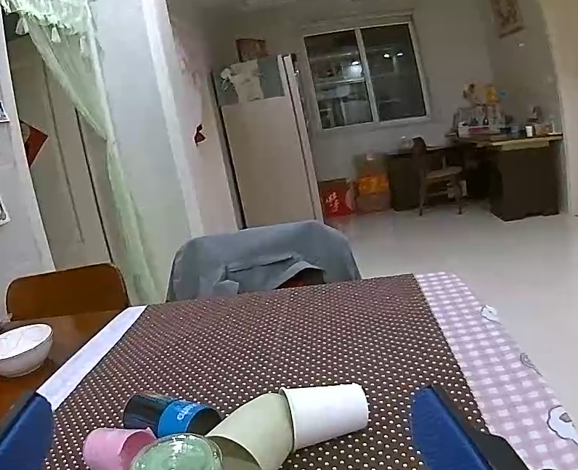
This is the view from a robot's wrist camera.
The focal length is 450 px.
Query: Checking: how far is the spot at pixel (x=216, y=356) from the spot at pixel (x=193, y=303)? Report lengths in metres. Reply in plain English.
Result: The spot at pixel (x=216, y=356) and the spot at pixel (x=193, y=303) sit about 0.28 m from each other.
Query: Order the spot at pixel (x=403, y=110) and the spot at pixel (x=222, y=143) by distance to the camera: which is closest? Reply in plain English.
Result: Checking the spot at pixel (x=403, y=110) against the spot at pixel (x=222, y=143), the one with less depth is the spot at pixel (x=222, y=143).
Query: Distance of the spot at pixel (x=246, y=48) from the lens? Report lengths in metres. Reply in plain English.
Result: The estimated depth of the spot at pixel (x=246, y=48) from the camera is 4.19 m.
